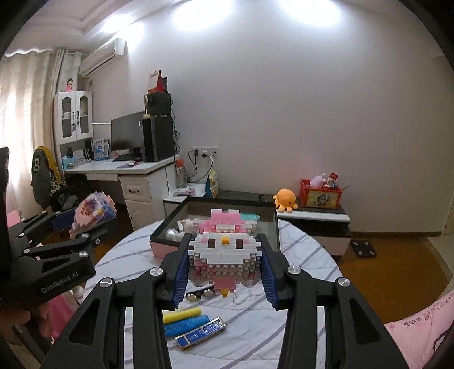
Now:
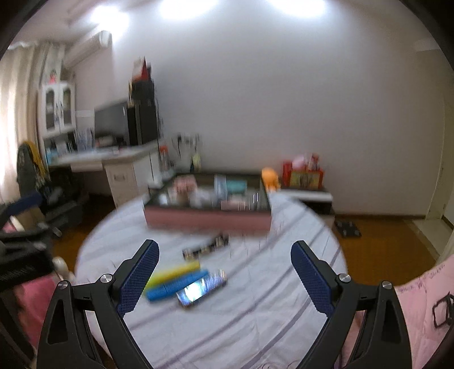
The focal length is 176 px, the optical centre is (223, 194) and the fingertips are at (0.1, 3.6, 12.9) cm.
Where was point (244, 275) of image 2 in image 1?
[244, 323]
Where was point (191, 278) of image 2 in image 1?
[190, 324]
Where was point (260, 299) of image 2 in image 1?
[255, 348]
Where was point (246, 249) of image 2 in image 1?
[250, 293]
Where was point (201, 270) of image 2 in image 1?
[201, 317]
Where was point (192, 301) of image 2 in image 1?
[190, 344]
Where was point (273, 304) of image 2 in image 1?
[267, 354]
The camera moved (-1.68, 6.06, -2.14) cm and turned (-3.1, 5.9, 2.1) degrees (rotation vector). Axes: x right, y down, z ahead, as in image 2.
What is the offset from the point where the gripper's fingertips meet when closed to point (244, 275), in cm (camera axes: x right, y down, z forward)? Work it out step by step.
In image 1: (244, 323)
Lens distortion: too large to triangulate
Depth by eye ~ 25.6 cm
Right of the camera ~ 3.4 cm
Down from the camera ~ 12.8 cm
Offset = (right, down, depth) - fingertips = (3.4, 12.8, 25.6) - (0.1, 3.6, 12.9) = (3.3, 9.2, 12.7) cm
Between the fingers? no
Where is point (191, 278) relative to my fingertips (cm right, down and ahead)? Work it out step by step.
In image 1: (190, 324)
Lens distortion: too large to triangulate
Depth by eye ~ 23.6 cm
Right of the camera ~ -4.8 cm
Down from the camera ~ 12.5 cm
Offset = (right, down, depth) - fingertips = (-4.8, 12.5, 23.6) - (0.1, 3.6, 12.9) = (-4.9, 8.9, 10.7) cm
Between the fingers? no
